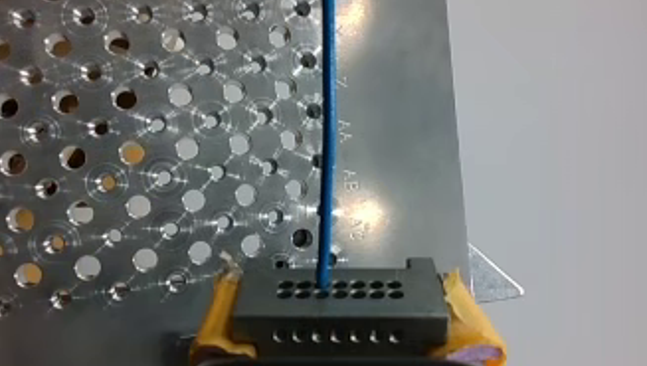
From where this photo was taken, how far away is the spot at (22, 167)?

That's 213 mm.

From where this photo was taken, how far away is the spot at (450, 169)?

That's 252 mm.

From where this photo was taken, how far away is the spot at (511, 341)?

That's 277 mm.

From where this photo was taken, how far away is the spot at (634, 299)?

That's 295 mm.

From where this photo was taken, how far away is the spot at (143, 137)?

That's 222 mm.

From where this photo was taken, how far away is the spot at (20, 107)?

That's 213 mm.

